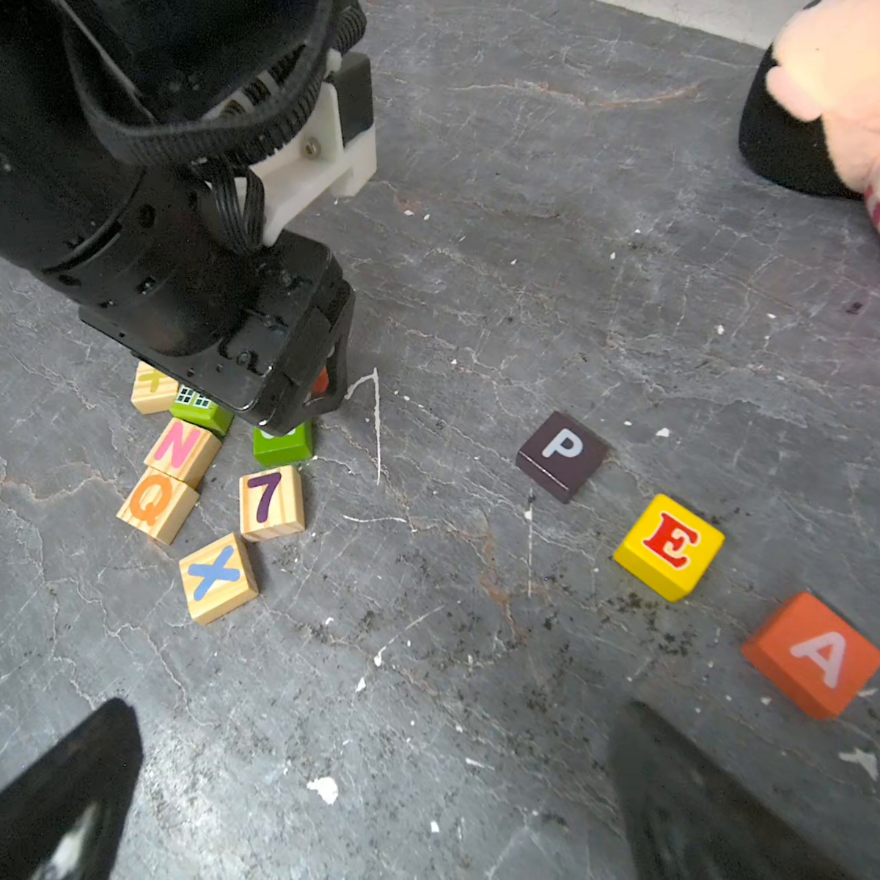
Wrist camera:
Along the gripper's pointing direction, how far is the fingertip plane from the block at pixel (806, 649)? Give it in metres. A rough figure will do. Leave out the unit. 0.07
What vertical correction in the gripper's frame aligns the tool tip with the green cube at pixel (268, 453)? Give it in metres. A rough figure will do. 0.04 down
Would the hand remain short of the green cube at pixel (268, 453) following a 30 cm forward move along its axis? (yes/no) No
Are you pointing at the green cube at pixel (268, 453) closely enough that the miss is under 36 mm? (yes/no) No
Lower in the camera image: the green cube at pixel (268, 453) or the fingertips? The fingertips
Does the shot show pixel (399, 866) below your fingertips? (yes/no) Yes
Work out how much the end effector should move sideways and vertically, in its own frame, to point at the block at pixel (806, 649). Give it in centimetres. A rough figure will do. 16 to the right; 6 down
